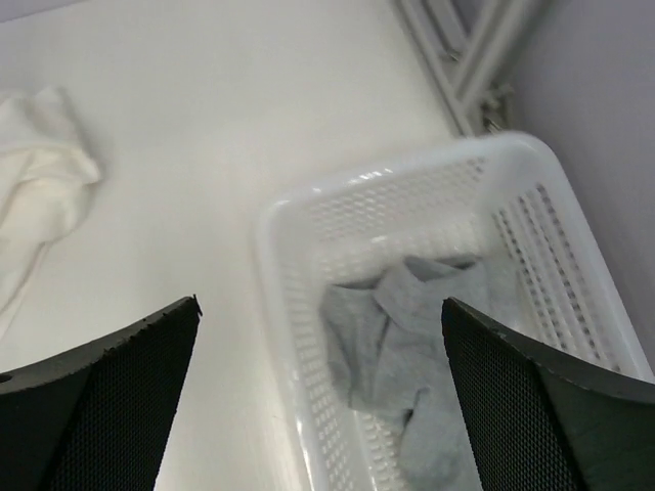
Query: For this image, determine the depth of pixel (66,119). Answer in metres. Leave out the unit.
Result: 0.460
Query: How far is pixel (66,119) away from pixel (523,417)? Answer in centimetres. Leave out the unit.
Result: 54.3
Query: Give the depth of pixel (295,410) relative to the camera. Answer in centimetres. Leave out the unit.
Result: 30.2
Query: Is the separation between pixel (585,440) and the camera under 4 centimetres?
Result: No
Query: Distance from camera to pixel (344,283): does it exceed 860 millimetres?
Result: No
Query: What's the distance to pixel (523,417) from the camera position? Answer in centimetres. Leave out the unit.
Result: 8.9
